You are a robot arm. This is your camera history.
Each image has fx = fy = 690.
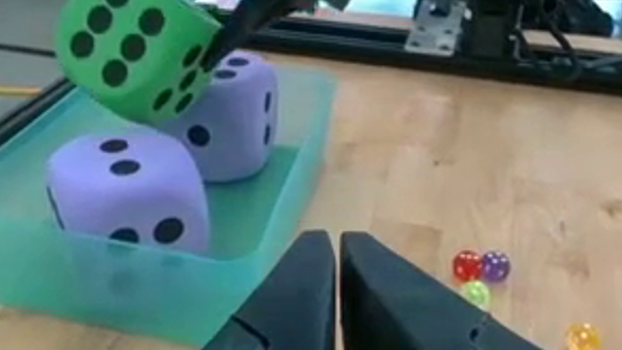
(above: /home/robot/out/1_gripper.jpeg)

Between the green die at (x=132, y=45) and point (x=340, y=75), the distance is 341 mm.
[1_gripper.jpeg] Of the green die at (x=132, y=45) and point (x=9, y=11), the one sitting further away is point (x=9, y=11).
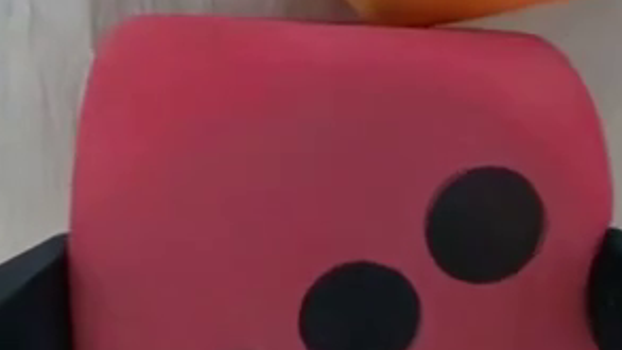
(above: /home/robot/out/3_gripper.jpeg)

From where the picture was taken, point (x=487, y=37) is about 98 mm away.
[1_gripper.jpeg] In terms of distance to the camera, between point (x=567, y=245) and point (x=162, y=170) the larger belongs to point (x=567, y=245).
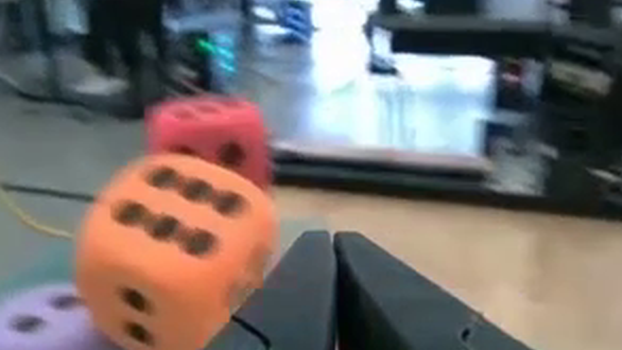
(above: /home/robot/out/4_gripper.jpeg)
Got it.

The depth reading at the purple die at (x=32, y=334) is 360 mm.
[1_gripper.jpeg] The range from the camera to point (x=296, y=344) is 70 mm.
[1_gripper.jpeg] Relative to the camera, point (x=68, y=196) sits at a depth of 366 mm.
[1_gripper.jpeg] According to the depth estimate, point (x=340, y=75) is 709 mm from the camera.
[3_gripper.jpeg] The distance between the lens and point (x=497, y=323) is 102 mm.
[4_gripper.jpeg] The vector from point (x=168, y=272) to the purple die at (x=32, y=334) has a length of 111 mm.
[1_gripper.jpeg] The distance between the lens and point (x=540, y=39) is 757 mm.
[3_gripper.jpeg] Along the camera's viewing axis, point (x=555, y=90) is 98 mm out.
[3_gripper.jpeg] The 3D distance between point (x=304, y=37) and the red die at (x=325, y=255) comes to 30 mm.
